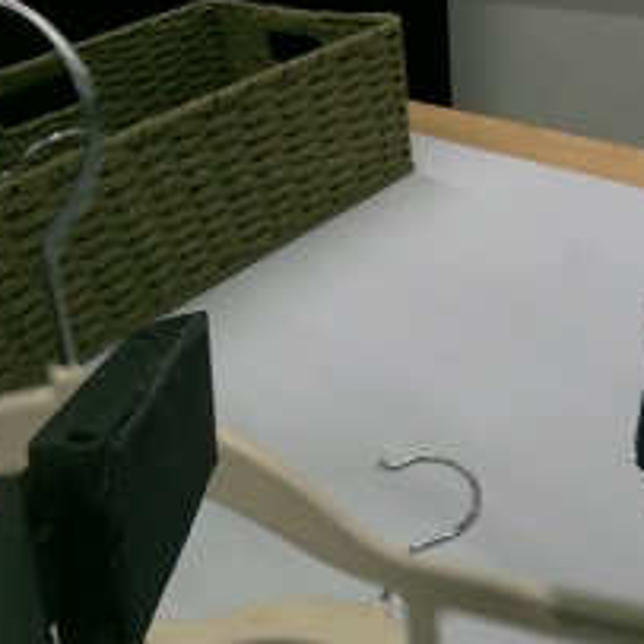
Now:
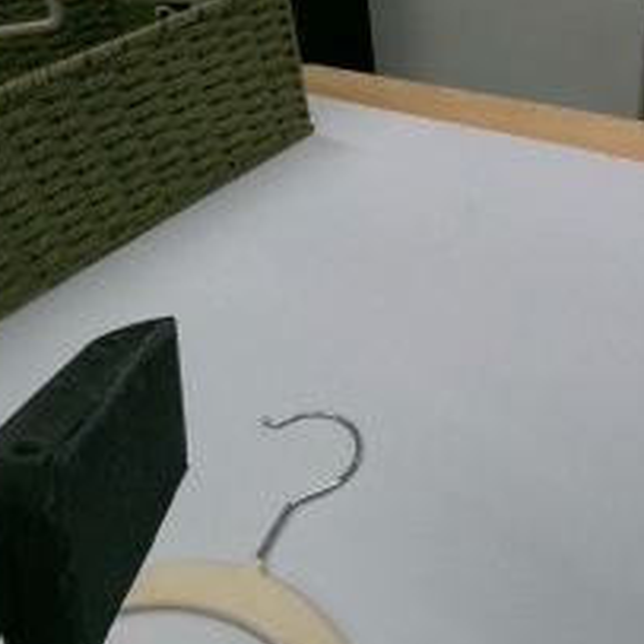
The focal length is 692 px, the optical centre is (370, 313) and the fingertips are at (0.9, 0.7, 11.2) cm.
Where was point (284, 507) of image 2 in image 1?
[406, 552]
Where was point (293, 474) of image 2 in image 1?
[413, 518]
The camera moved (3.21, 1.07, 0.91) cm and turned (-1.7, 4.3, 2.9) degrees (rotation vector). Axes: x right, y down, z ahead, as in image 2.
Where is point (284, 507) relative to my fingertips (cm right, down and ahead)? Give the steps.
In image 1: (406, 552)
Lens distortion: small
Without the rotation = (406, 552) rotated by (1.7, -4.3, -2.9) degrees = (365, 528)
Disparity in x = 365 − 284 = 81 px
Pixels from centre = 365 − 370 = -5 px
Depth = (focal length × move right − pixels from centre × move ahead) / disparity = (692 × 3.21 − (-5) × 0.91) / 81 = (2221.32 − (-4.55)) / 81 = 2225.87 / 81 = 27.5 cm
Right of the camera = (x − centre x) × depth / focal length = (284 − 370) × 27.5 / 692 = -3.4 cm
Down from the camera = (y − centre y) × depth / focal length = (507 − 313) × 27.5 / 692 = 7.7 cm
Offset = (right, down, depth) − fingertips = (-3.4, 7.7, 27.5) − (0.9, 0.7, 11.2) = (-4.3, 7.0, 16.3) cm
Between the fingers? no
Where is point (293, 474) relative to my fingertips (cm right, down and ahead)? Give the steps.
In image 1: (413, 518)
Lens distortion: small
Without the rotation = (413, 518) rotated by (1.7, -4.3, -2.9) degrees = (371, 494)
Disparity in x = 371 − 293 = 78 px
Pixels from centre = 371 − 370 = 1 px
Depth = (focal length × move right − pixels from centre × move ahead) / disparity = (692 × 3.21 − 1 × 0.91) / 78 = (2221.32 − 0.91) / 78 = 2220.41 / 78 = 28.5 cm
Right of the camera = (x − centre x) × depth / focal length = (293 − 370) × 28.5 / 692 = -3.2 cm
Down from the camera = (y − centre y) × depth / focal length = (474 − 313) × 28.5 / 692 = 6.6 cm
Offset = (right, down, depth) − fingertips = (-3.2, 6.6, 28.5) − (0.9, 0.7, 11.2) = (-4.1, 5.9, 17.3) cm
Between the fingers? no
